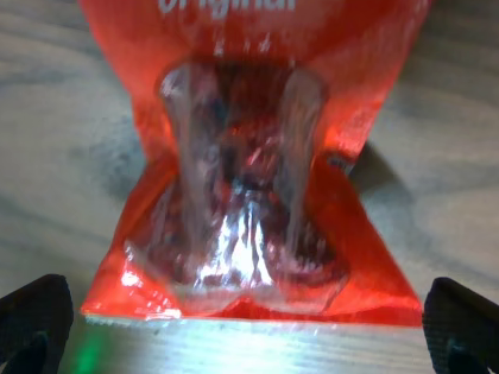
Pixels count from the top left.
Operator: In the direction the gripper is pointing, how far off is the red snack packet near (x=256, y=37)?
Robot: roughly 0.7 in
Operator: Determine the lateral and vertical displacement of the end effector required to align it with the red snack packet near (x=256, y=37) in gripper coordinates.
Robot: 0.1 in right, 2.3 in up
